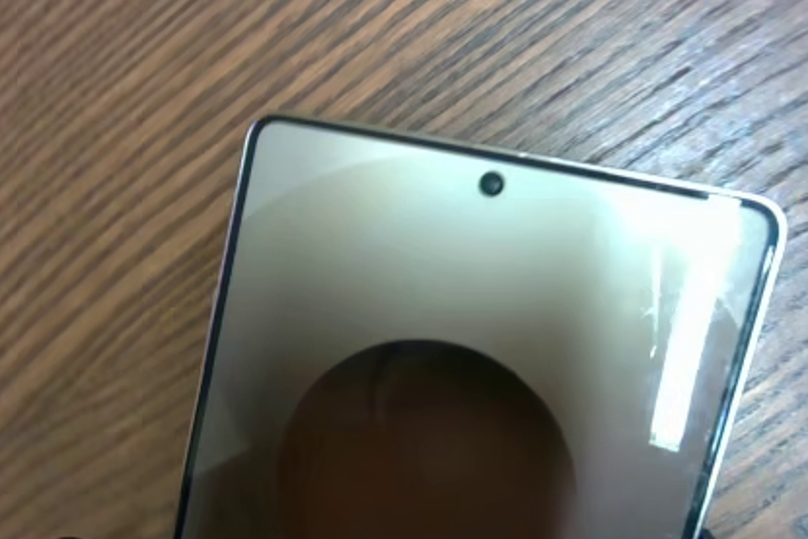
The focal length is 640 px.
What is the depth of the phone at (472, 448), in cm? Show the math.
Actual size ≈ 7.7 cm
Endpoints: (198, 397), (709, 492)
Apparent size = √((709 - 198)² + (492 - 397)²) = 520 px
Depth = focal length · actual size / apparent size = 640 · 7.7 / 520 = 9.5 cm
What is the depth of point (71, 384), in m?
0.119
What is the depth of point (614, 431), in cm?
8.8
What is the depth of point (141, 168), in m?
0.113
